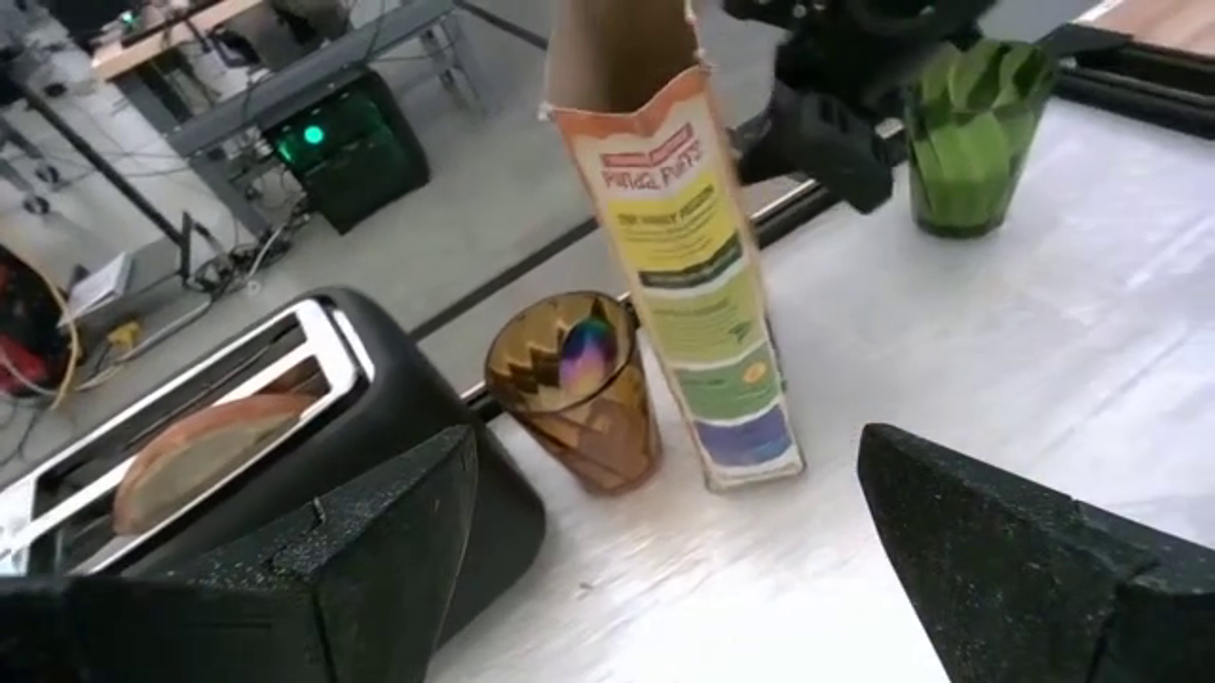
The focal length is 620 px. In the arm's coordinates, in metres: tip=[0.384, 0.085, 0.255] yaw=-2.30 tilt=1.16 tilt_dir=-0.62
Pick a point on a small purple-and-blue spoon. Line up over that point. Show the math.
Small purple-and-blue spoon: pixel (587, 346)
Going straight down, the gripper lands: below the image
Offset right in the image: about -0.059 m
Offset up in the image: about 0.177 m
Image right, in the arm's axes = (cos(yaw), sin(yaw)) = (cos(-2.30), sin(-2.30)) = (-0.666, -0.746)
Image up, in the arm's axes = (-sin(yaw), cos(yaw)) = (0.746, -0.666)
Move = offset right * image right + offset up * image up = -0.059 * (-0.666, -0.746) + 0.177 * (0.746, -0.666) = (0.171, -0.074) m
New position = tip + move = (0.384, 0.085) + (0.171, -0.074) = (0.555, 0.011) m
Length of the move = sqrt(0.171^2 + (-0.074)^2) = 0.186 m
Lined up before moving (within 0.02 m)? 0.186 >= 0.02, so no
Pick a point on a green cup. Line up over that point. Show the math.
Green cup: pixel (969, 131)
Going straight down, the gripper lands: below the image
Offset right in the image: about 0.191 m
Offset up in the image: about 0.313 m
Image right, in the arm's axes = (cos(yaw), sin(yaw)) = (cos(-2.30), sin(-2.30)) = (-0.666, -0.746)
Image up, in the arm's axes = (-sin(yaw), cos(yaw)) = (0.746, -0.666)
Move = offset right * image right + offset up * image up = 0.191 * (-0.666, -0.746) + 0.313 * (0.746, -0.666) = (0.106, -0.351) m
New position = tip + move = (0.384, 0.085) + (0.106, -0.351) = (0.490, -0.266) m
Length of the move = sqrt(0.106^2 + (-0.351)^2) = 0.367 m
Lined up before moving (within 0.02 m)? 0.367 >= 0.02, so no
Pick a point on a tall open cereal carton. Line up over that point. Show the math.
Tall open cereal carton: pixel (678, 266)
Going straight down, the gripper lands: below the image
Offset right in the image: about 0.001 m
Offset up in the image: about 0.139 m
Image right, in the arm's axes = (cos(yaw), sin(yaw)) = (cos(-2.30), sin(-2.30)) = (-0.666, -0.746)
Image up, in the arm's axes = (-sin(yaw), cos(yaw)) = (0.746, -0.666)
Move = offset right * image right + offset up * image up = 0.001 * (-0.666, -0.746) + 0.139 * (0.746, -0.666) = (0.103, -0.093) m
New position = tip + move = (0.384, 0.085) + (0.103, -0.093) = (0.487, -0.008) m
Length of the move = sqrt(0.103^2 + (-0.093)^2) = 0.139 m
Lined up before moving (within 0.02 m)? 0.139 >= 0.02, so no
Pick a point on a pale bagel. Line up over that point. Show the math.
Pale bagel: pixel (200, 446)
Going straight down, the gripper lands: below the image
Offset right in the image: about -0.203 m
Offset up in the image: about 0.084 m
Image right, in the arm's axes = (cos(yaw), sin(yaw)) = (cos(-2.30), sin(-2.30)) = (-0.666, -0.746)
Image up, in the arm's axes = (-sin(yaw), cos(yaw)) = (0.746, -0.666)
Move = offset right * image right + offset up * image up = -0.203 * (-0.666, -0.746) + 0.084 * (0.746, -0.666) = (0.198, 0.095) m
New position = tip + move = (0.384, 0.085) + (0.198, 0.095) = (0.582, 0.180) m
Length of the move = sqrt(0.198^2 + 0.095^2) = 0.220 m
Lined up before moving (within 0.02 m)? 0.220 >= 0.02, so no
